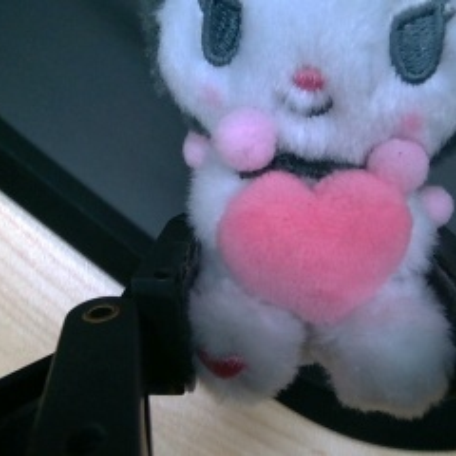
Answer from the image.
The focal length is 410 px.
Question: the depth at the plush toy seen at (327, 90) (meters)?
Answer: 0.06 meters

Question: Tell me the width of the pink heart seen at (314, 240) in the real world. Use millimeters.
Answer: 26 millimeters

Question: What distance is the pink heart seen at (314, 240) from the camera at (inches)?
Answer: 2 inches

